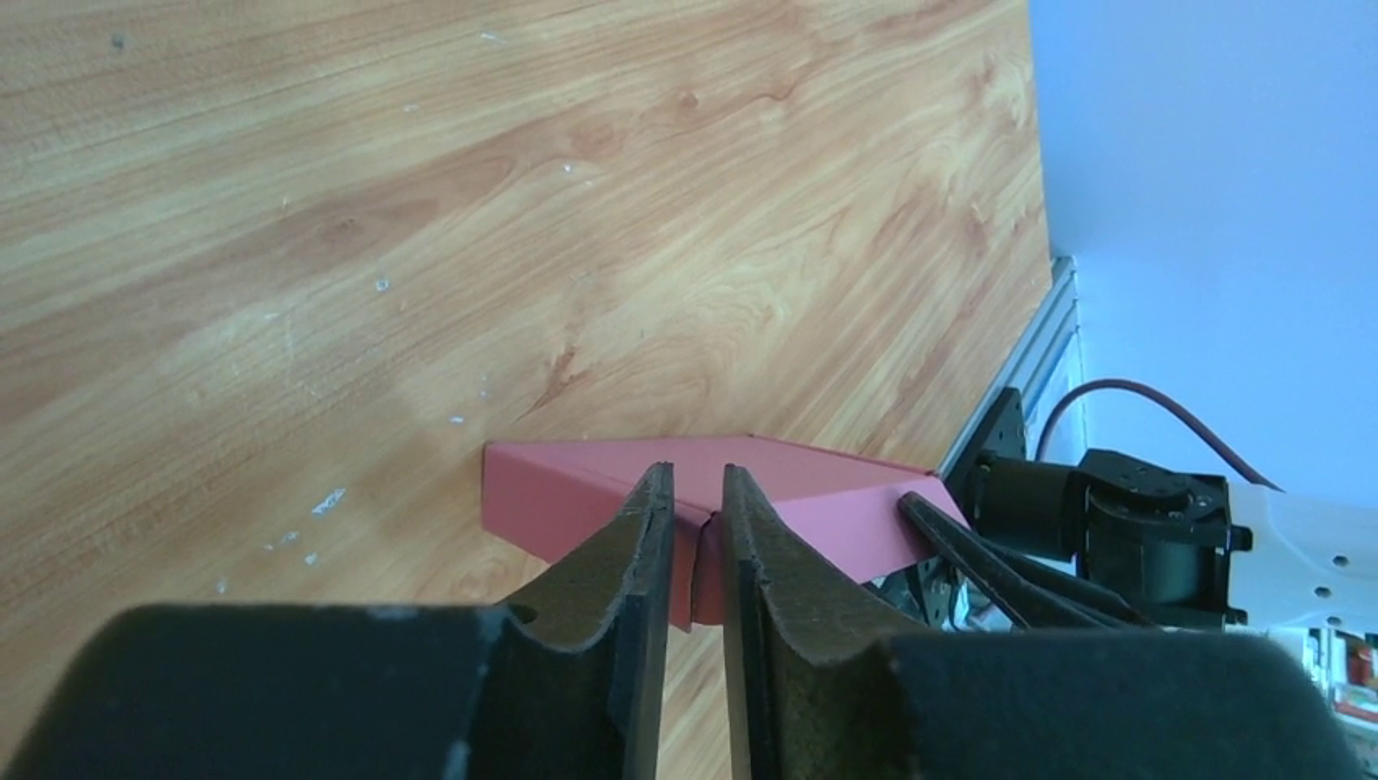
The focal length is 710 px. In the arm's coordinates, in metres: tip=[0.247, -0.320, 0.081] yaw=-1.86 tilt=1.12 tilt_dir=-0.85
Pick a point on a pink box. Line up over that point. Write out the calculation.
Pink box: at (558, 486)
Spot straight below the gripper: (556, 459)
Gap right in the image ≈ -0.002 m
Gap up in the image ≈ -0.007 m
Image right, in the arm's axes = (cos(yaw), sin(yaw)) = (cos(-1.86), sin(-1.86)) = (-0.285, -0.958)
Image up, in the arm's axes = (-sin(yaw), cos(yaw)) = (0.958, -0.285)
Move = gap right * image right + gap up * image up = -0.002 * (-0.285, -0.958) + (-0.007) * (0.958, -0.285) = (-0.006, 0.004) m
New position = tip + move = (0.247, -0.320) + (-0.006, 0.004) = (0.241, -0.316) m
Distance to move = sqrt((-0.006)^2 + 0.004^2) = 0.007 m
Lined up to begin with (within 0.02 m)? 0.007 < 0.02, so yes
